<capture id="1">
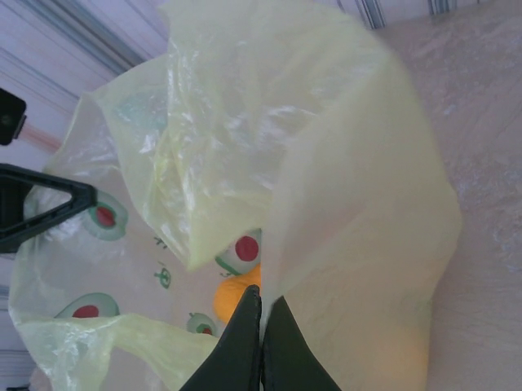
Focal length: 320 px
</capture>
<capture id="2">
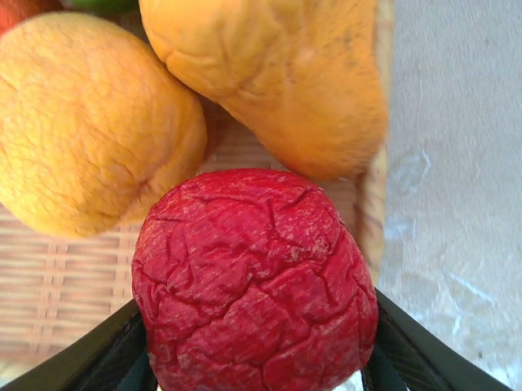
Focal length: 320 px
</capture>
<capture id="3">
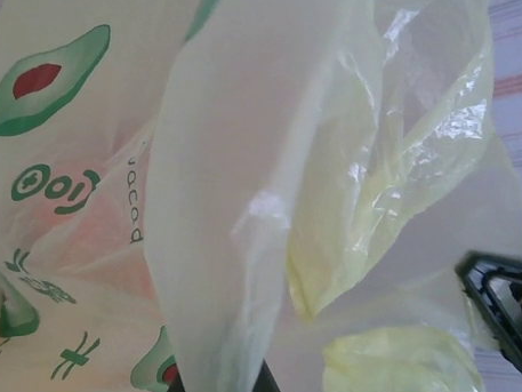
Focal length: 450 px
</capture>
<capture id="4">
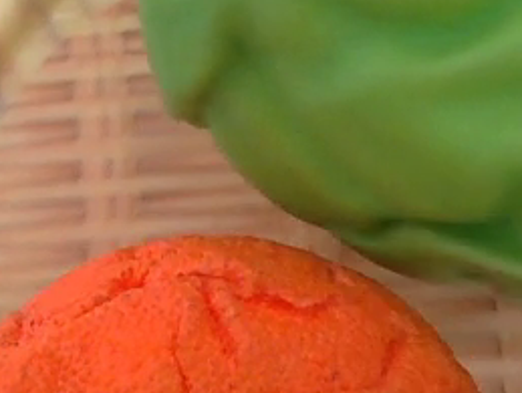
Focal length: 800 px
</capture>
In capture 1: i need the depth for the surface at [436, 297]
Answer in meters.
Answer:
0.291
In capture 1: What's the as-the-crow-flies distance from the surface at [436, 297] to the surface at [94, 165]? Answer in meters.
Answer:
0.312
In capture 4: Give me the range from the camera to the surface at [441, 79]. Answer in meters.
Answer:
0.067
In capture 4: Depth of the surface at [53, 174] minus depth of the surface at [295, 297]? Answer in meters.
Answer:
0.054
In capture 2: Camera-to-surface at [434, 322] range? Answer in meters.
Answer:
0.129
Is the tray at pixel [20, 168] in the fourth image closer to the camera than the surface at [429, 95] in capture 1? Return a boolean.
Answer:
true
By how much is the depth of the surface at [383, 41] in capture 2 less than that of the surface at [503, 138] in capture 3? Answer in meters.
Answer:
0.593
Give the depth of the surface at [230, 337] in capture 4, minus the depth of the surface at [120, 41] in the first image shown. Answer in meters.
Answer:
-0.636
